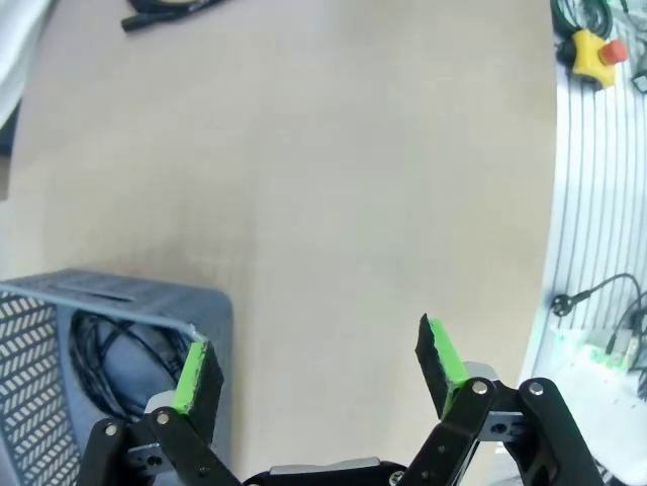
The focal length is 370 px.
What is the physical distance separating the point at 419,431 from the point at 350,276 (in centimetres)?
18.9

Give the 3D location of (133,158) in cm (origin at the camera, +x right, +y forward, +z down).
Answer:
(-18.0, 30.9, -8.5)

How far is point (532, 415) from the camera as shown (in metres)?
0.083

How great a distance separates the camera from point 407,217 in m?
0.326

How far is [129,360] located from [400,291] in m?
0.278

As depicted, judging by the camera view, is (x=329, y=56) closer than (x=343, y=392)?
Yes

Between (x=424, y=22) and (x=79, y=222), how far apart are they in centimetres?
39.8

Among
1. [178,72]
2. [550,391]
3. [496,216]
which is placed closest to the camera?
[550,391]

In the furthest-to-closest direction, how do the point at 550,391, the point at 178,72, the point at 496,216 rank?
the point at 496,216
the point at 178,72
the point at 550,391

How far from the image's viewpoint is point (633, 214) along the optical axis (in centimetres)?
48.9

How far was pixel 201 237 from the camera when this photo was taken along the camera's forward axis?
1.050 ft

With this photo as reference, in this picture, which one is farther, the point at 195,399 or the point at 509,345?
the point at 509,345

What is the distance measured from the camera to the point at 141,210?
1.033 ft

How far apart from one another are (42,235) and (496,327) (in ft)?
1.604

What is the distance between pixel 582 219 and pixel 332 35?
0.470 m

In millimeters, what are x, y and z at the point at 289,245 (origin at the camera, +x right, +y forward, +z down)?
(-31, 324, -2)

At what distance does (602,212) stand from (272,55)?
1.815 feet

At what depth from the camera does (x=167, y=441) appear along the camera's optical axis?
81mm

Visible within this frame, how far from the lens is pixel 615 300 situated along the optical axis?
0.503 metres

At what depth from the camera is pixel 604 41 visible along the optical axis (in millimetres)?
395

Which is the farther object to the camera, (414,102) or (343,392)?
(343,392)

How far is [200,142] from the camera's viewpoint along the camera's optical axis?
1.019 feet

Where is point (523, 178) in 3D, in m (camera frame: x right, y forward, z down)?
(0.200, 0.328, -0.070)
